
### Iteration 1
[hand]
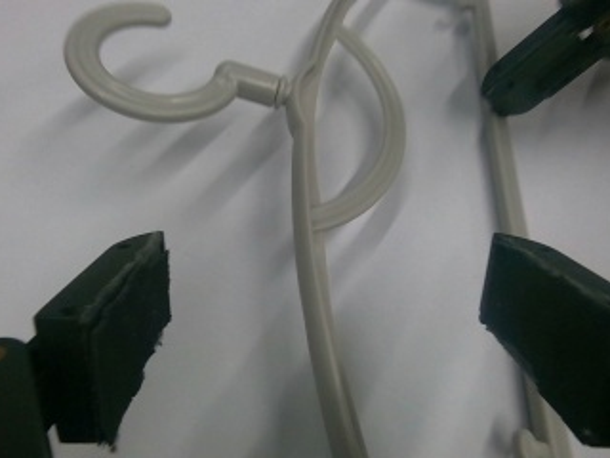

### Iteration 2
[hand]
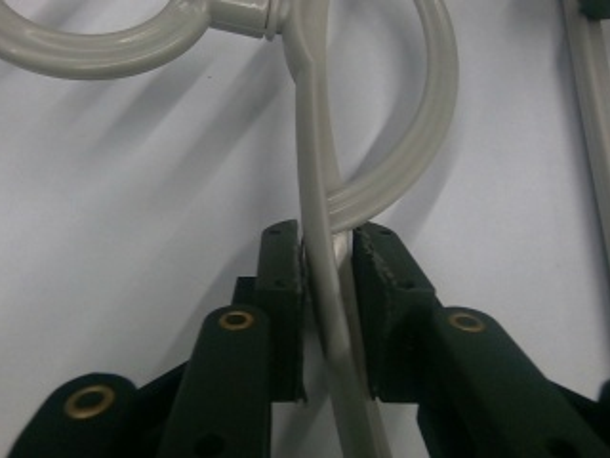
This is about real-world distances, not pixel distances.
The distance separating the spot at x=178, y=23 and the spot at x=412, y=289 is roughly 3 inches.
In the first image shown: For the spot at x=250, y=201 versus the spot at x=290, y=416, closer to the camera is the spot at x=290, y=416.
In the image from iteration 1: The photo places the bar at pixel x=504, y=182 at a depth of 7 inches.
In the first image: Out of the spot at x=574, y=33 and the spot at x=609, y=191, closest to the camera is the spot at x=574, y=33.
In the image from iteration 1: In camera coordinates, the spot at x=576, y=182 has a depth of 8 inches.
